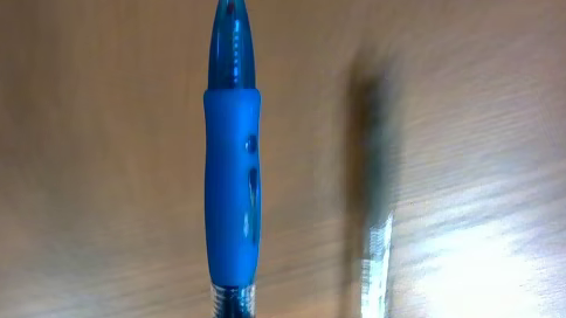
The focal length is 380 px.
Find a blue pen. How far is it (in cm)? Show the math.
Pixel: (232, 94)
Edges: (205, 205), (260, 205)
Span in pixels = 260 - 205 = 55 px
Actual span ~ 1.1 cm
Depth = focal length * actual span / span in pixels = 380 * 1.1 / 55 = 7.6 cm
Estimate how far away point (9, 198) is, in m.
0.142
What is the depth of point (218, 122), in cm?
7.2
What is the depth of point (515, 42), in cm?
14.6
